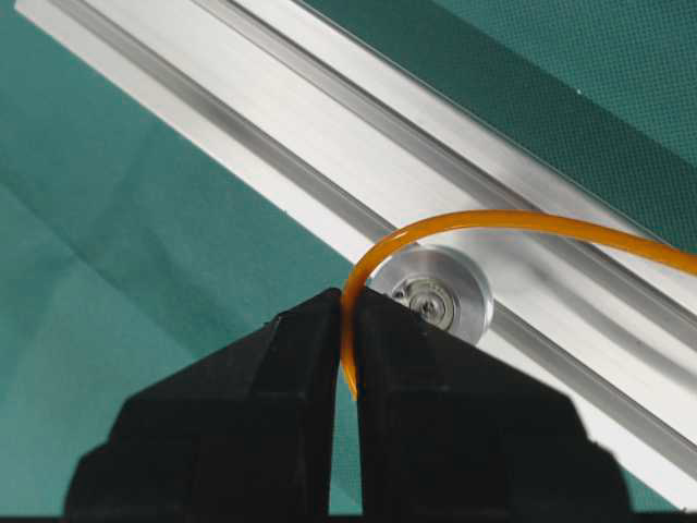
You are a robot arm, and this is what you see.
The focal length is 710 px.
As for the surface at [170, 89] and the silver pulley wheel at pixel [436, 295], the farther away is the surface at [170, 89].
The depth of the surface at [508, 34] is 21.9 cm.
Along the camera's viewing axis, the surface at [228, 380] is 9.0 cm out.
The camera sees the surface at [191, 177] at a depth of 27.4 cm.
